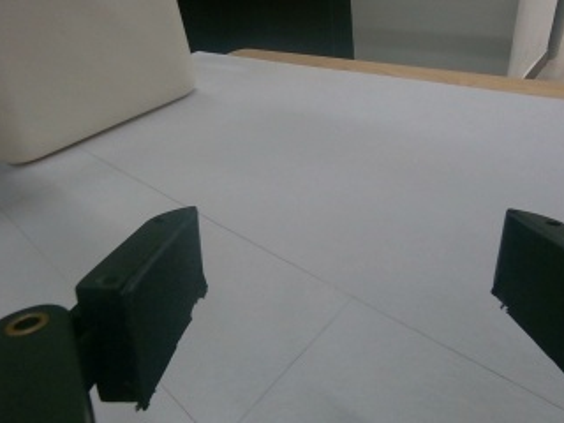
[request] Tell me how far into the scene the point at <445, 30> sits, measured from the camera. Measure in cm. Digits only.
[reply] 154.7
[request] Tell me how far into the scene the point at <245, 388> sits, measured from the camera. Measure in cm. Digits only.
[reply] 17.2
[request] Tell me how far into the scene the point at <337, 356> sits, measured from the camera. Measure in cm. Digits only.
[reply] 17.5
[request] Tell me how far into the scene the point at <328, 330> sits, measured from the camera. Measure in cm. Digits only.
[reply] 18.7
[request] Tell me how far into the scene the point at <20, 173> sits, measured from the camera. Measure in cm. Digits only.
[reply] 39.2
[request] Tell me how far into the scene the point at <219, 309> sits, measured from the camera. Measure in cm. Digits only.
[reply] 21.1
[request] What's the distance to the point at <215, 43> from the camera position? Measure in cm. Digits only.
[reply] 148.3
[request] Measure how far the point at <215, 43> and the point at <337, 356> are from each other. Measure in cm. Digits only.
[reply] 151.4
